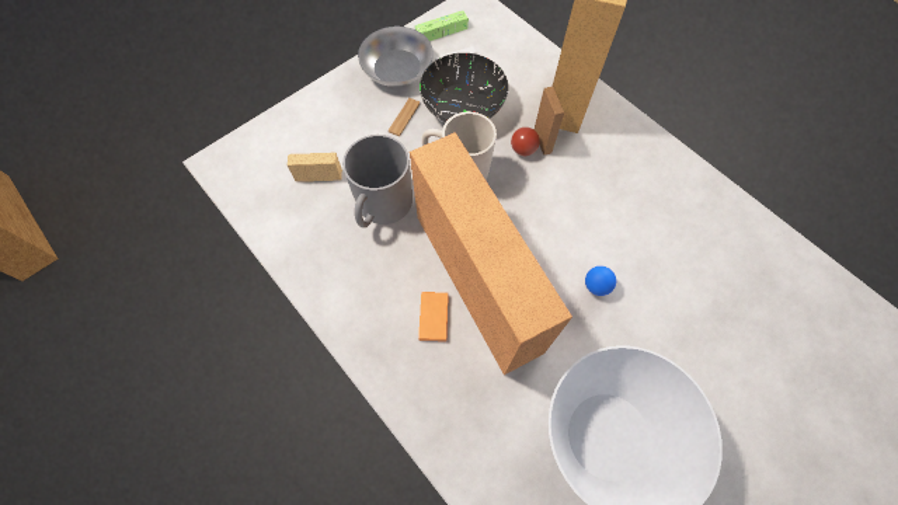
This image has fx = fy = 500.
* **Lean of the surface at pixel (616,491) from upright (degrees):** 29 deg
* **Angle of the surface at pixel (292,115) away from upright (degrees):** 90 deg
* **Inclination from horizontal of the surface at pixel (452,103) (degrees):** 0 deg
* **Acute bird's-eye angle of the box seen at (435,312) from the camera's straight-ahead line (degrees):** 2 deg
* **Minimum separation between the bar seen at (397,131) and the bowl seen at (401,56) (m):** 0.019 m
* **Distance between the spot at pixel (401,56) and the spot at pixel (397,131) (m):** 0.152 m
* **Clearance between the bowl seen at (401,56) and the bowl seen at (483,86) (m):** 0.009 m
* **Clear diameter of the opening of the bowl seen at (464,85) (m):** 0.133 m
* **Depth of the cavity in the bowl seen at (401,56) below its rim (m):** 0.029 m
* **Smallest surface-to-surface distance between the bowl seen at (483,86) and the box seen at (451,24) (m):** 0.089 m
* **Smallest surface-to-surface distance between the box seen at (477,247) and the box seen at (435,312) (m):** 0.013 m
